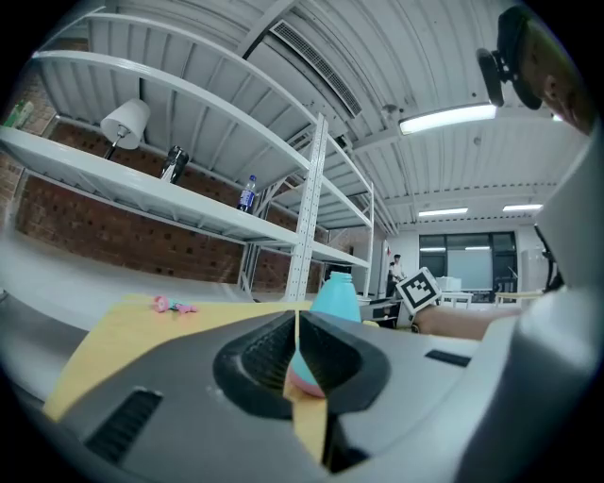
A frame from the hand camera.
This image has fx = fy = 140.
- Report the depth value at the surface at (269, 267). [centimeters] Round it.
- Roughly 130 centimeters.
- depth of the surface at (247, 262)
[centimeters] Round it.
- Its depth is about 106 centimeters.
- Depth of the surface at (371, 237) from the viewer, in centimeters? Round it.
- Estimated at 141 centimeters.
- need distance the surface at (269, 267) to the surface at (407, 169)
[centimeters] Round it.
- Close to 288 centimeters.
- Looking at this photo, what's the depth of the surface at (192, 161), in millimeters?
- The depth is 770 millimeters.
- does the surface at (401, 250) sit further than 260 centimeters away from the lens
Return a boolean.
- True
